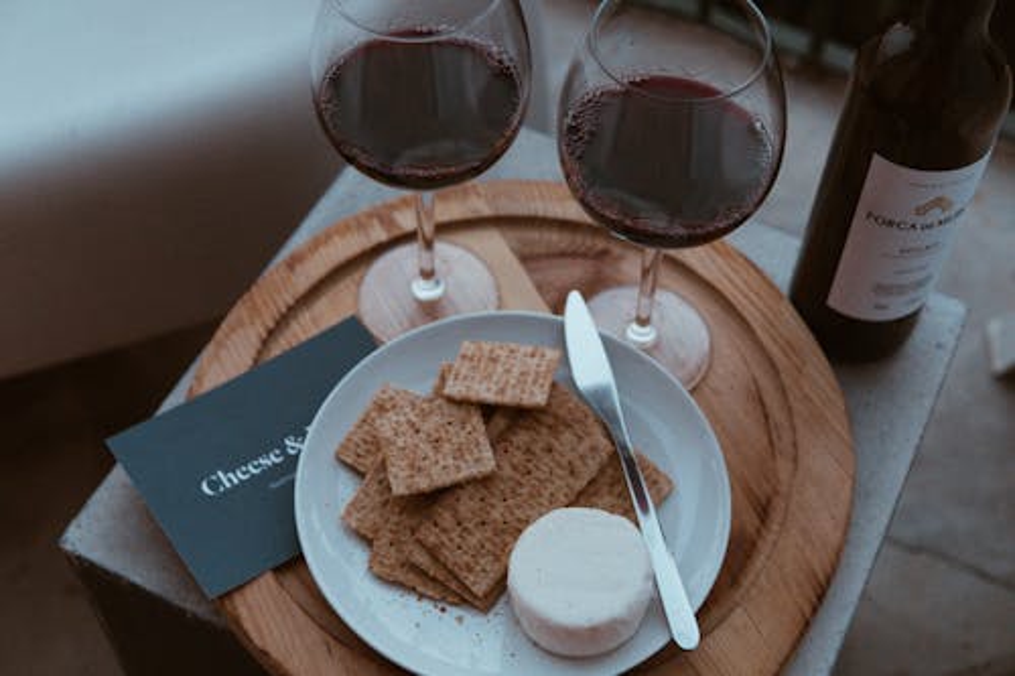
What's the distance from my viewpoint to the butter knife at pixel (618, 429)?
0.811 m
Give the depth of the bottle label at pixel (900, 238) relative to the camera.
0.808 m
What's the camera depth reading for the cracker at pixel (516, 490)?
0.791 m
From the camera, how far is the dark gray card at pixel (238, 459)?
0.823 m
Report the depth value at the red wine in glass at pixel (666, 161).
0.741 m
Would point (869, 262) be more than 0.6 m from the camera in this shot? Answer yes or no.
yes
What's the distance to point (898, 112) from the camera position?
0.774 m
